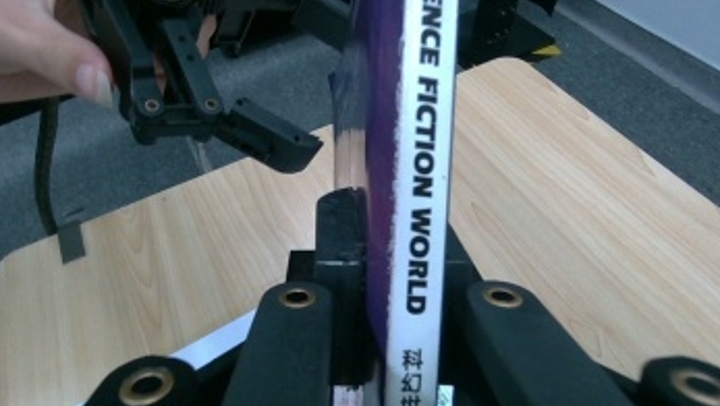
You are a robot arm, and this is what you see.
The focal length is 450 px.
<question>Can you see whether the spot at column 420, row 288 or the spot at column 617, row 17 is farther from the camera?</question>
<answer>the spot at column 617, row 17</answer>
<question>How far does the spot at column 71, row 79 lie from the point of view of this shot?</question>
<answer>18.3 cm</answer>
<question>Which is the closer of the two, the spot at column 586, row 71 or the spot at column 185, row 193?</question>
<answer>the spot at column 185, row 193</answer>
